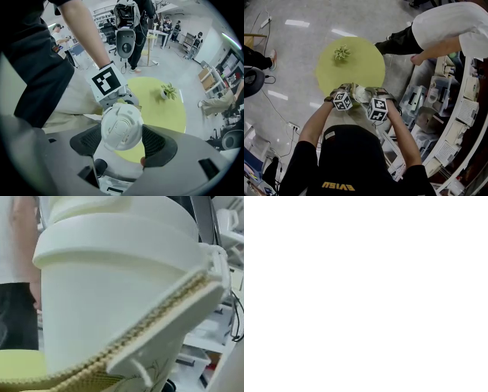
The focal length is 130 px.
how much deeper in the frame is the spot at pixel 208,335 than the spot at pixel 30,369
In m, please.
0.84 m
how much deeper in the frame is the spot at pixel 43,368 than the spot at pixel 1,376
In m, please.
0.06 m
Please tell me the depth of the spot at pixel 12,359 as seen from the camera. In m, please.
0.21 m
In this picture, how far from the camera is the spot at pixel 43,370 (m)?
0.20 m
